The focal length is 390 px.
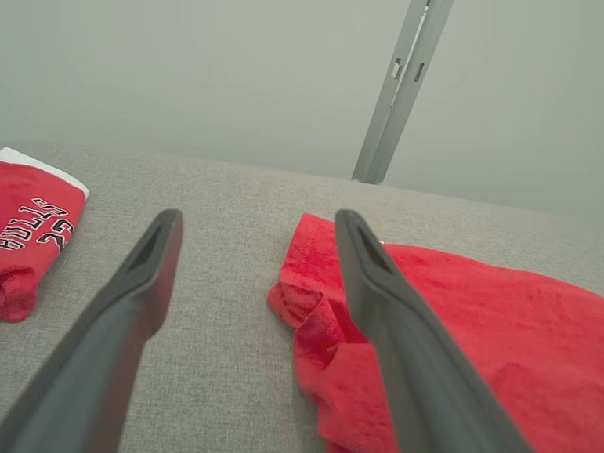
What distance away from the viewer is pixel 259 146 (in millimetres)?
784

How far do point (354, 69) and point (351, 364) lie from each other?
0.644 m

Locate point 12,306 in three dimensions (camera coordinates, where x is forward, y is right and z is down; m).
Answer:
(0.209, -0.174, 0.050)

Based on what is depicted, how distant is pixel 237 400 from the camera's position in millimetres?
222

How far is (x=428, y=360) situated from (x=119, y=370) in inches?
2.13

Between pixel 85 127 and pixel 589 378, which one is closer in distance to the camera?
pixel 589 378

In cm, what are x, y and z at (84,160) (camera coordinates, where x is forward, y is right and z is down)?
(40.5, -24.9, -7.6)

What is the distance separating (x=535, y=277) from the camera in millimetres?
335

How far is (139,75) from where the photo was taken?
0.664 m

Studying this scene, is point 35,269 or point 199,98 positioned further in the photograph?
point 199,98

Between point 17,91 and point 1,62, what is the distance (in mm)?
57

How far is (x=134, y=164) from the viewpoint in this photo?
1.370 ft

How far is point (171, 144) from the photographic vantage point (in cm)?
74.9

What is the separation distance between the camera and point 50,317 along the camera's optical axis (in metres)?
0.225

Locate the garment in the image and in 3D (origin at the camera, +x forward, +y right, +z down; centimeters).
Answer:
(527, 346), at (26.5, 14.1, 7.5)

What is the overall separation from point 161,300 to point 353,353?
0.150 meters

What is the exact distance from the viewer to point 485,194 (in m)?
0.934

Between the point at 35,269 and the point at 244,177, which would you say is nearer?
the point at 35,269
